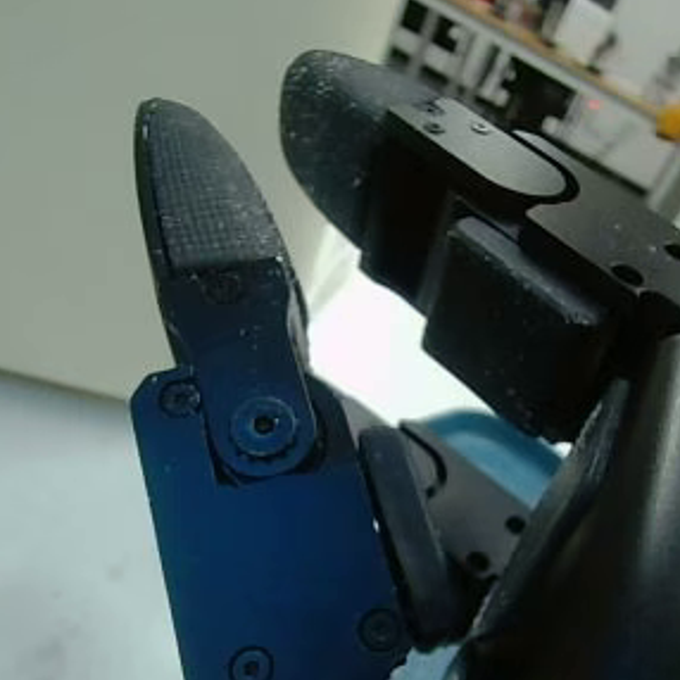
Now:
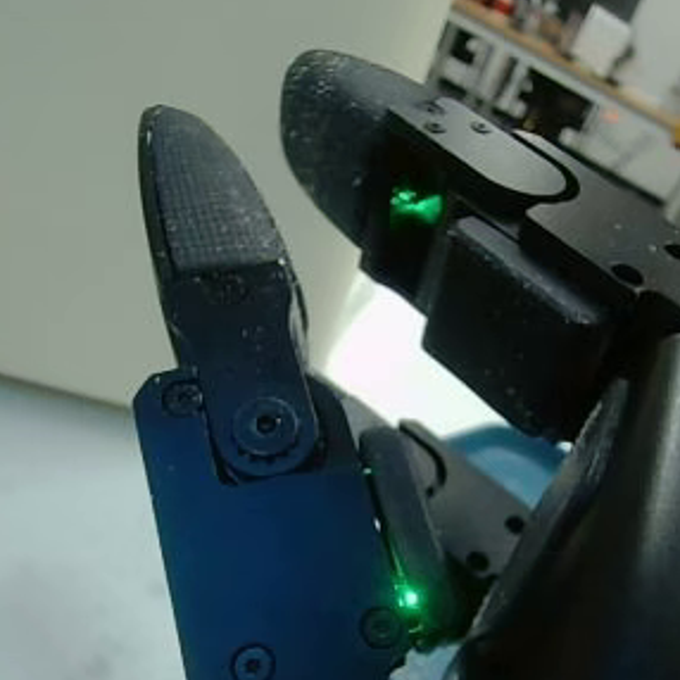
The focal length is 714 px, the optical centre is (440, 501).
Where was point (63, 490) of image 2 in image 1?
[21, 475]
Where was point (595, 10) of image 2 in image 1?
out of view
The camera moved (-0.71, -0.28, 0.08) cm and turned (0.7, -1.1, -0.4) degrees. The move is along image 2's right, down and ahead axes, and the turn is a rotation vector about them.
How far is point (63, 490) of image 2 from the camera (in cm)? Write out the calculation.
In image 1: (21, 475)
Lens distortion: small
Without the rotation = (21, 475) rotated by (-0.7, 1.1, 0.4) degrees = (40, 481)
Parallax in x = 40 − 63 = -23 px
Pixels from centre = 40 − 440 = -400 px
Depth = (focal length × move right − pixels from centre × move ahead) ÷ parallax = (714 × (-0.71) − (-400) × 0.08) ÷ (-23) = (-506.94 − (-32)) ÷ (-23) = -474.94 ÷ (-23) = 20.6 cm
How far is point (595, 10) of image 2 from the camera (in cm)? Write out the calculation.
In image 1: out of view, so can't triangulate
Depth ≈ 313.4 cm
